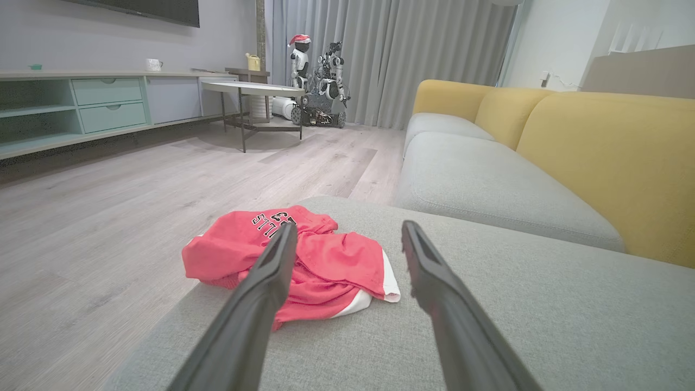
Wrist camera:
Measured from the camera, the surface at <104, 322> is 64.5 cm away.
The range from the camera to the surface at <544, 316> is 29.8 cm.
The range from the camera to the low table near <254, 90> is 190.4 cm.
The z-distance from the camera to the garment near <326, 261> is 33.6 cm.
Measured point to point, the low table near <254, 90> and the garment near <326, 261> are 192.8 cm apart.
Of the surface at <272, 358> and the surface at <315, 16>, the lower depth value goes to the surface at <272, 358>.
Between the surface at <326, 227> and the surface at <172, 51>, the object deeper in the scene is the surface at <172, 51>.
